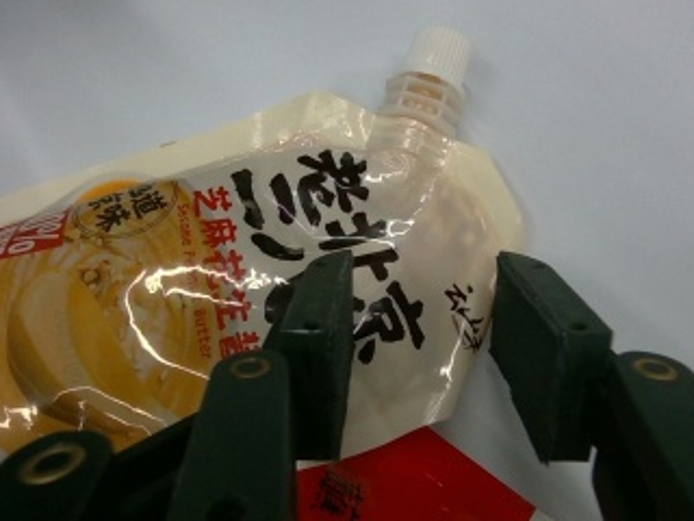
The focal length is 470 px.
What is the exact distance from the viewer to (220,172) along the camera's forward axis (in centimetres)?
12.9

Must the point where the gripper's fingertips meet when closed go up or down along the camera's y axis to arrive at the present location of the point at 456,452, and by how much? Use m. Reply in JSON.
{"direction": "down", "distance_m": 0.035}

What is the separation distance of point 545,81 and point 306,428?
0.121m

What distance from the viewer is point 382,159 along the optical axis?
122 millimetres

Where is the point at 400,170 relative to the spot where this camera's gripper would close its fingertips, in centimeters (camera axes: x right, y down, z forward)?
(-0.4, -2.9, 0.9)

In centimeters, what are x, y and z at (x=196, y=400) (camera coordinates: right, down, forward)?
(-2.9, 2.7, 9.5)

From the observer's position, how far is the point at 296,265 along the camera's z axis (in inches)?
4.39

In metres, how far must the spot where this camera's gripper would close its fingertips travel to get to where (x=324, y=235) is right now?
0.027

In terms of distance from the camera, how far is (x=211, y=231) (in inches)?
4.49

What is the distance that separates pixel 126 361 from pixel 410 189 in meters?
0.074

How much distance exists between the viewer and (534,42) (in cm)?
14.0

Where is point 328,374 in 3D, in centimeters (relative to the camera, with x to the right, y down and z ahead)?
(-0.2, 1.6, 6.8)

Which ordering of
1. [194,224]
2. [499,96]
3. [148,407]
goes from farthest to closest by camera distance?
[499,96]
[194,224]
[148,407]

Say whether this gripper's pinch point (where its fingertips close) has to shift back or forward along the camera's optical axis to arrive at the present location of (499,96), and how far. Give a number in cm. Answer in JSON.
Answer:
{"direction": "forward", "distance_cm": 2.4}

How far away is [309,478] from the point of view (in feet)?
0.307

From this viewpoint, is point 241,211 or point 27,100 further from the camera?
point 27,100

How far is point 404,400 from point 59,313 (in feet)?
0.241

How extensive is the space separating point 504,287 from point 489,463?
1.76 inches

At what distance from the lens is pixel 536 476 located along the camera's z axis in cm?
10.2

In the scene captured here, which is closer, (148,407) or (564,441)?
(564,441)

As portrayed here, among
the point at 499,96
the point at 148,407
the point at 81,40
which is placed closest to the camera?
the point at 148,407

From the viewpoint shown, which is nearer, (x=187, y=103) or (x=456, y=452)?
(x=456, y=452)

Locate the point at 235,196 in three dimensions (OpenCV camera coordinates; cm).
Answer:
(-2.8, -1.6, 12.3)

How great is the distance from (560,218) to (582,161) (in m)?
0.019

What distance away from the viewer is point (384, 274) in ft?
0.362

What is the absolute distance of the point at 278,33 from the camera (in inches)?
6.01

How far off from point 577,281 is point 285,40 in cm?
11.4
